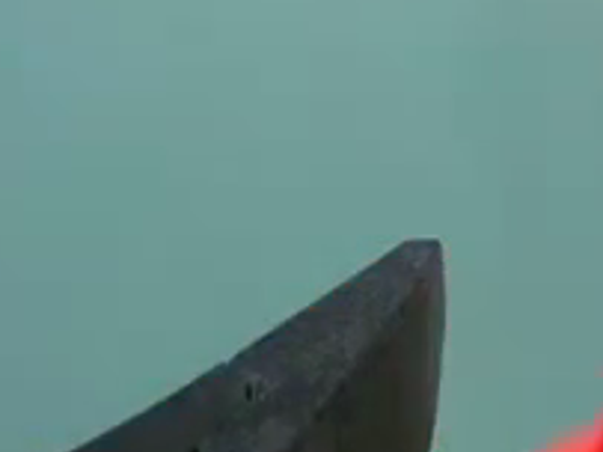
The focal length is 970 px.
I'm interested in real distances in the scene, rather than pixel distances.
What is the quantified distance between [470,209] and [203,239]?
91 millimetres

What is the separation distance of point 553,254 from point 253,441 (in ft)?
0.931

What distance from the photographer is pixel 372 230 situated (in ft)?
1.051

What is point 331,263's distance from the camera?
12.25 inches

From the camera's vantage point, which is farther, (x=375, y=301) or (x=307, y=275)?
(x=307, y=275)

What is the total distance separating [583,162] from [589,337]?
0.235 ft

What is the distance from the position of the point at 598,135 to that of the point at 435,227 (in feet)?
0.289

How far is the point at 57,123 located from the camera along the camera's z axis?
1.009 feet

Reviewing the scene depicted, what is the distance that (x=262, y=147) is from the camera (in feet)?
1.059

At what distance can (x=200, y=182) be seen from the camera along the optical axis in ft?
1.021

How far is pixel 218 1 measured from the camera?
342mm

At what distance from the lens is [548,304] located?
0.326 meters

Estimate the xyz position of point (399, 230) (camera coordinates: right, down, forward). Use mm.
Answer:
(33, 2, 323)

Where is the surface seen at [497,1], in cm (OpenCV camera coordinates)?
(7.8, -9.1, 38.2)

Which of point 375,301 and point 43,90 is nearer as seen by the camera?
point 375,301

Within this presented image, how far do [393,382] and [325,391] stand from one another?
0.049ft

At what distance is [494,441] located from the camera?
0.299 meters

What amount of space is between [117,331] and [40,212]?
0.132 ft

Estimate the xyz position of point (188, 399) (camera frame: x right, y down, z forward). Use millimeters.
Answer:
(-7, 12, 74)

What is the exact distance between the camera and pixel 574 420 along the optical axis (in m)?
0.310
